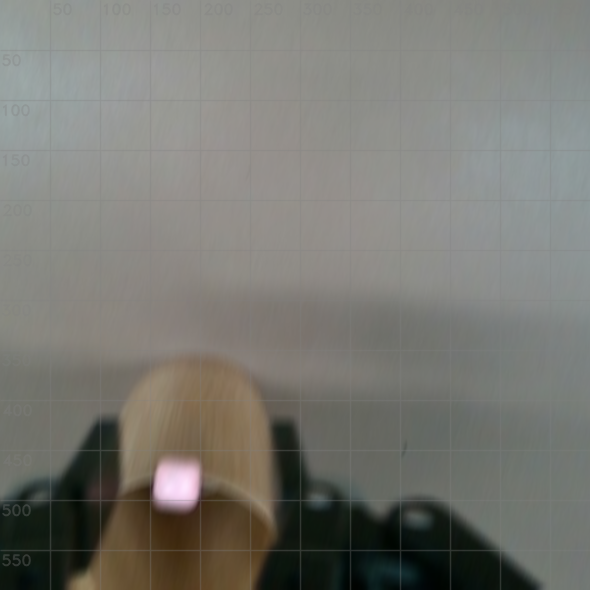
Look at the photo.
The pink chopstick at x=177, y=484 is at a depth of sixteen centimetres.
